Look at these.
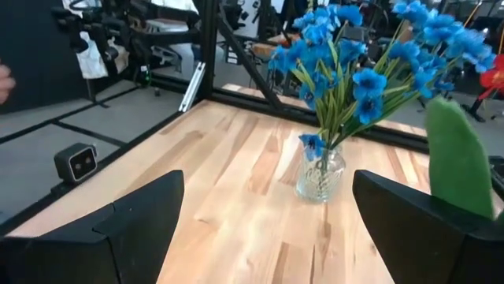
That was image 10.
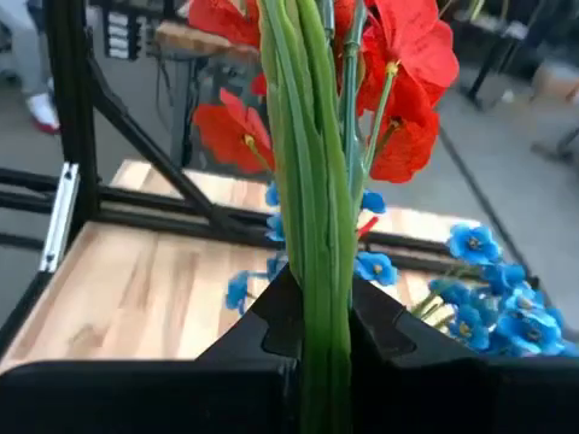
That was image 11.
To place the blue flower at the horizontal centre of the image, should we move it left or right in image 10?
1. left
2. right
1
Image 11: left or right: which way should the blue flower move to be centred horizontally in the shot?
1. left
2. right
1
